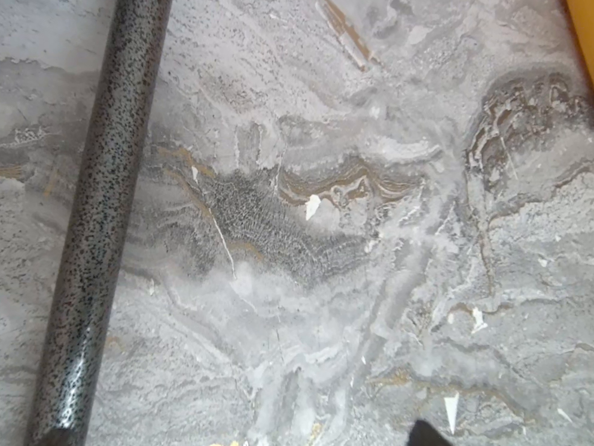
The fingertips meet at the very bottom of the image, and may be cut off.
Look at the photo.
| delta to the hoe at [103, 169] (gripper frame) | Left by 0.051 meters; up by 0.033 meters; forward by 0.078 meters. |
